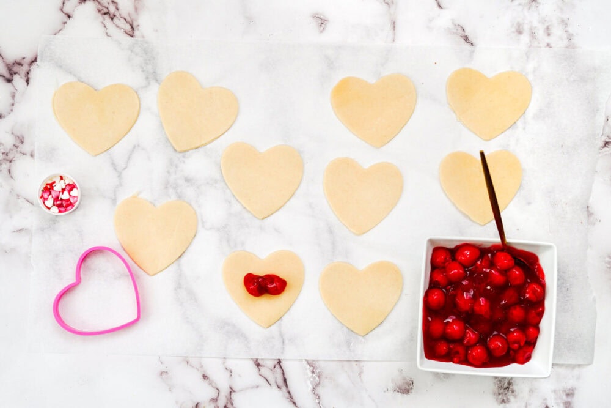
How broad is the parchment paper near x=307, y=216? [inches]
Best guess: 12.4 inches.
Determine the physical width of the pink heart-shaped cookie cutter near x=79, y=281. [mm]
About 92 millimeters, judging by the image.
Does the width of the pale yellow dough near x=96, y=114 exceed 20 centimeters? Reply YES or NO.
NO
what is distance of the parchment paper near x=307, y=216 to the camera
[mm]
Close to 762 millimeters.
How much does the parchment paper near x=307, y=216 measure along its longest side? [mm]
Around 562 millimeters long.
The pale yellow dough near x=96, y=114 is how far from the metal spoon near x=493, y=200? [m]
My estimate is 0.397 meters.
